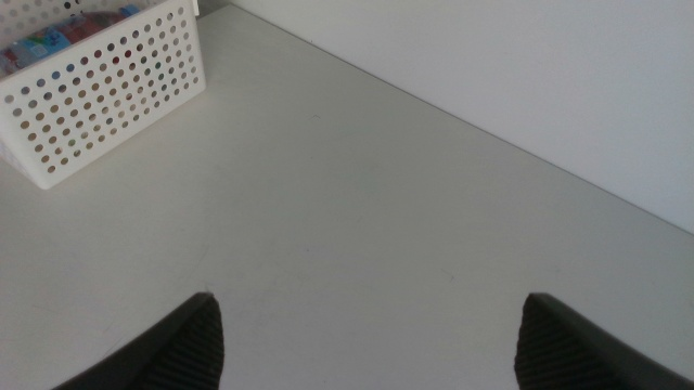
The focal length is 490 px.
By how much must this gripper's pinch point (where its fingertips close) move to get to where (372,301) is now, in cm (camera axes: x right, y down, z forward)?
(2.3, 6.5, 33.7)

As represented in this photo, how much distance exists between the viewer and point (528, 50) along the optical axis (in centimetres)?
51.7

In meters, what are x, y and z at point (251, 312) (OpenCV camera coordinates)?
(-0.081, 0.105, 0.446)

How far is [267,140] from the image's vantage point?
0.60m

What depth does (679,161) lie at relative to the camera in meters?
0.49

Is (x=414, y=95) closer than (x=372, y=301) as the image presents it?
No

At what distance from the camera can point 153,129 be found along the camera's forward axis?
60.5 cm

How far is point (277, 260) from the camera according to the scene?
0.48 metres

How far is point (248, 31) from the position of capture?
0.76 metres

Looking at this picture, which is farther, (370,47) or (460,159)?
(370,47)

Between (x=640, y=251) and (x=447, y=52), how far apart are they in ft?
0.98

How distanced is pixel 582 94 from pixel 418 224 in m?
0.22

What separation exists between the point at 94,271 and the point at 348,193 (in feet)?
0.87

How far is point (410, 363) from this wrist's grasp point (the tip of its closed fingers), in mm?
325

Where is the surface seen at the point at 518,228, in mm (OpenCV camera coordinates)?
(188, 33, 518)

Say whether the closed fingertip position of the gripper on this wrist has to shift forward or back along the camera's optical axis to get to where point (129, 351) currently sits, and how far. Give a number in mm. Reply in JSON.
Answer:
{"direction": "back", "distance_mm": 31}

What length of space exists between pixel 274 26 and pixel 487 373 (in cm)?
59.2

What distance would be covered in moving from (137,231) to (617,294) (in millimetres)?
476

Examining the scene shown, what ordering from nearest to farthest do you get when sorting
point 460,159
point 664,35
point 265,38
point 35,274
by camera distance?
point 664,35, point 35,274, point 460,159, point 265,38

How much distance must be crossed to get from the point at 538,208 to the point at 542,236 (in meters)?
0.04

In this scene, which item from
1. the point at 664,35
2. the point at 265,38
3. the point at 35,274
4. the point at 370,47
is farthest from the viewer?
the point at 265,38

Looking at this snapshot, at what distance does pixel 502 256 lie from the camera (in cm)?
49.4

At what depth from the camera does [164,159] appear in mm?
571

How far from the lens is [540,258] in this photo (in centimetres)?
49.3

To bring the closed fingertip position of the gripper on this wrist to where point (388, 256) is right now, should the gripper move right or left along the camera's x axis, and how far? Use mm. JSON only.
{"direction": "right", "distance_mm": 41}

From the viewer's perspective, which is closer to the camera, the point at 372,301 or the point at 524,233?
the point at 372,301

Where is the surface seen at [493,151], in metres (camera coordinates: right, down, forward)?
(0.186, -0.056, 0.594)
